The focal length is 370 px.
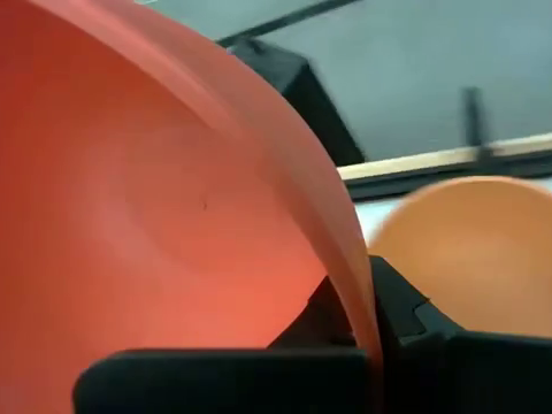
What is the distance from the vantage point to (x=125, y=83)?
0.12m

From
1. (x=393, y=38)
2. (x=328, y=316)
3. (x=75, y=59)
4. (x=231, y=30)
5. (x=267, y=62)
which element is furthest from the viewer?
(x=231, y=30)

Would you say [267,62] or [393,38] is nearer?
[267,62]

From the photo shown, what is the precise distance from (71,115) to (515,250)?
0.809ft

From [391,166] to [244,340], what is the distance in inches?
11.71

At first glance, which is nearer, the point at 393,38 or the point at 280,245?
the point at 280,245

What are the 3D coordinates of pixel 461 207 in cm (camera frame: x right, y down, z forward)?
(12.1, 0.0, 23.4)

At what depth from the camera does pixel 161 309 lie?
15.4 cm

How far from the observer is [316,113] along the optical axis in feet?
3.16

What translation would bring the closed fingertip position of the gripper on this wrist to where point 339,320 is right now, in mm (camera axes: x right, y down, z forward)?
(-11, 1, -40)

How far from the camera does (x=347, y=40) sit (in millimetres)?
1436

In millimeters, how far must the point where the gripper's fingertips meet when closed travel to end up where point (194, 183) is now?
67

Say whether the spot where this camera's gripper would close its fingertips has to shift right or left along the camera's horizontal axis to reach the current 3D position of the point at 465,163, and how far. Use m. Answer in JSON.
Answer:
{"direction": "right", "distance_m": 0.162}

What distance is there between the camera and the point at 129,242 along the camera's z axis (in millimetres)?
155

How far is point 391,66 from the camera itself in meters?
1.29

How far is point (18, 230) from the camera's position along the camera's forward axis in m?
0.15

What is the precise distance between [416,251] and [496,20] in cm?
124.5

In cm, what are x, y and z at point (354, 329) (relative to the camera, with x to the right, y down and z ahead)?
(1.4, 2.2, 6.5)

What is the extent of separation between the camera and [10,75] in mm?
120

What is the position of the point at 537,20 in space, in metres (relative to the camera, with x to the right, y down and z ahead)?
(0.801, -0.575, 1.069)

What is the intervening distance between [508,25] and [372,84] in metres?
0.46

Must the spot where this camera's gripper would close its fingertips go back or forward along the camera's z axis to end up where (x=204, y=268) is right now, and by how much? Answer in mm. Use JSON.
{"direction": "forward", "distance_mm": 43}

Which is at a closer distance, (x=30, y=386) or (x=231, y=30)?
(x=30, y=386)

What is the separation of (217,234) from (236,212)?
0.52 inches

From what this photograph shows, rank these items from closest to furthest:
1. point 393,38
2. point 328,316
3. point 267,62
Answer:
point 328,316 < point 267,62 < point 393,38

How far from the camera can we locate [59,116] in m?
0.13

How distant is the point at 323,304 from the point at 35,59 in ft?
0.36
